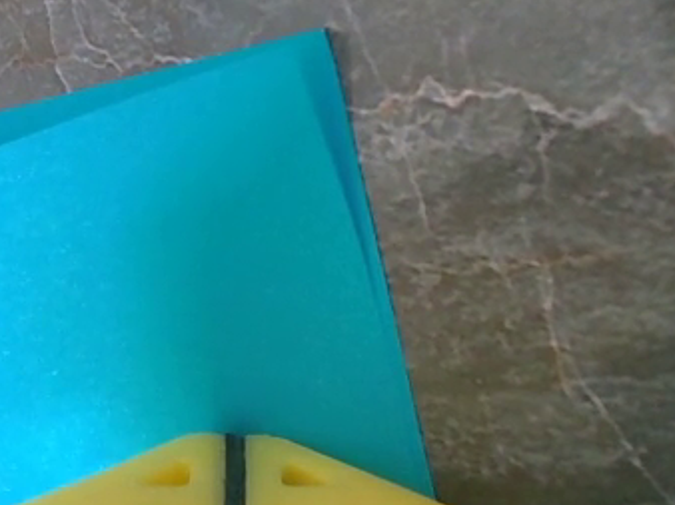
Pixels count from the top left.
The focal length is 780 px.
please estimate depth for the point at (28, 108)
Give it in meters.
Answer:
about 0.091 m
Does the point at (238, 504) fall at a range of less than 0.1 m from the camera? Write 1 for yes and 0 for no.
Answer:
1
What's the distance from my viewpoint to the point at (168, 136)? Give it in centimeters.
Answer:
about 7.5 cm
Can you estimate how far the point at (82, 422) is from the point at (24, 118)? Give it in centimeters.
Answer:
about 3.7 cm
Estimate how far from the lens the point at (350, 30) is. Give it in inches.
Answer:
about 2.8 in
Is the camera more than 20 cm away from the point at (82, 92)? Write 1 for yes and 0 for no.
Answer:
0
